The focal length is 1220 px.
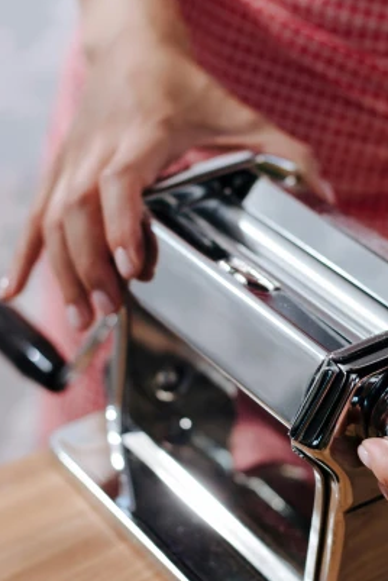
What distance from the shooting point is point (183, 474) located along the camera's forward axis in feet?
2.46

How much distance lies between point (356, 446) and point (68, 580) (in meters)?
0.20

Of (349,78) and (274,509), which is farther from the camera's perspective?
(349,78)

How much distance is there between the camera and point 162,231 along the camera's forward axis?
69 centimetres

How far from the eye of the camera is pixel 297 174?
2.49ft

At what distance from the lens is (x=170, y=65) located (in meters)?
0.82

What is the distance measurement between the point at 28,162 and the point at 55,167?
0.89 meters

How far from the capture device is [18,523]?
2.38 ft

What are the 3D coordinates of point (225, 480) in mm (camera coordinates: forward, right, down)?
(739, 19, 115)

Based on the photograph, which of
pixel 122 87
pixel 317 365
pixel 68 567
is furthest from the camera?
pixel 122 87

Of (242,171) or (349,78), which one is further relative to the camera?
(349,78)

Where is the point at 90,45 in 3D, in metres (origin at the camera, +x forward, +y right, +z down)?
(0.90, -0.08, -0.18)

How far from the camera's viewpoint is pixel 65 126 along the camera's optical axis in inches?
39.9

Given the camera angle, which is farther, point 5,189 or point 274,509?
point 5,189

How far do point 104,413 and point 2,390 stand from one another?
1073 millimetres

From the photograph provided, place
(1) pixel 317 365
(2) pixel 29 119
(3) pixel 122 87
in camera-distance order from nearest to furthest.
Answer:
1. (1) pixel 317 365
2. (3) pixel 122 87
3. (2) pixel 29 119

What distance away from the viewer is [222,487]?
73 centimetres

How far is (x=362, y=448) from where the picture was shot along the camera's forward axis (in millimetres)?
556

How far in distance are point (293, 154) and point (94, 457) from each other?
232mm

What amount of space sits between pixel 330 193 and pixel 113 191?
177 millimetres

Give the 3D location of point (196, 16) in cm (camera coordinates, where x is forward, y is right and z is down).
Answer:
(100, 0, -23)

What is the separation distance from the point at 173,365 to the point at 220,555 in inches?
5.3

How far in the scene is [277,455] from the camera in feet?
2.45
